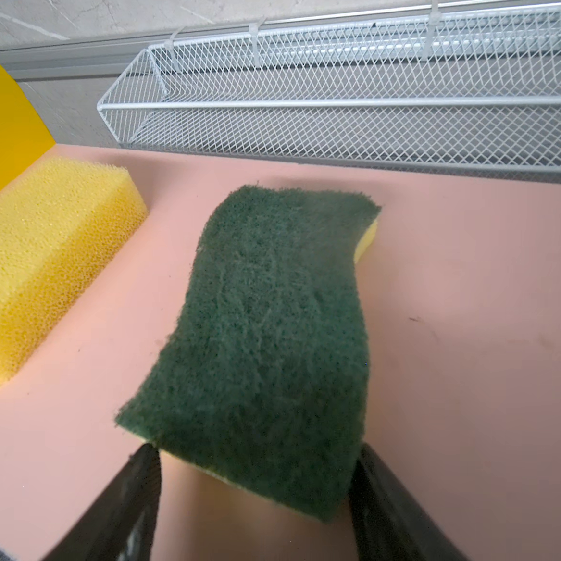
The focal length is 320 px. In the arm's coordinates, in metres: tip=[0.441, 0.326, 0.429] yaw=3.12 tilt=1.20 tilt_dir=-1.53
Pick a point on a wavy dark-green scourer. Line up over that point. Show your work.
Wavy dark-green scourer: pixel (264, 323)
Going straight down, the gripper lands at: (251, 457)
Gap right in the picture ~ 0.006 m
Gap up in the picture ~ 0.033 m
Picture right, in the arm's axes = (cos(yaw), sin(yaw)) = (cos(3.12), sin(3.12)) = (-1.000, 0.022)
Picture up, in the arm's axes = (-sin(yaw), cos(yaw)) = (-0.022, -1.000)
Move = gap right * picture right + gap up * picture up = 0.006 * (-1.000, 0.022) + 0.033 * (-0.022, -1.000) = (-0.007, -0.033) m
Target = tip + move = (0.441, 0.326) + (-0.007, -0.033) = (0.434, 0.293) m
Distance to move = sqrt((-0.007)**2 + (-0.033)**2) = 0.034 m
Lined up before moving (within 0.02 m)? 0.034 >= 0.02, so no
